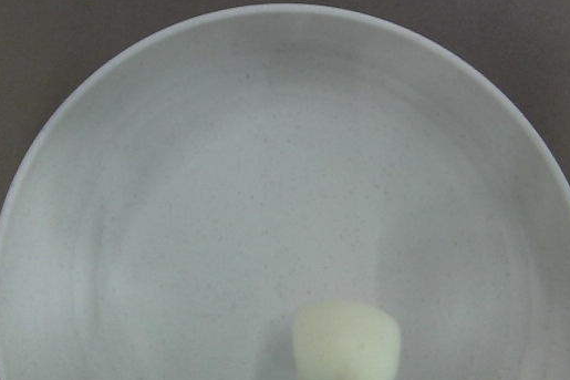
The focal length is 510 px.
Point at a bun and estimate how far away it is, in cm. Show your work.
Location: (348, 348)
Endpoints: (293, 343), (401, 343)
Size in the image = 401 − 293 = 108 px
True size ≈ 3.8 cm
Depth = focal length × true size ÷ size in the image = 510 × 3.8 ÷ 108 = 17.9 cm
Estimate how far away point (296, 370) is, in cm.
18.7
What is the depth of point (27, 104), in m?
0.203
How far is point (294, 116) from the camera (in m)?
0.189
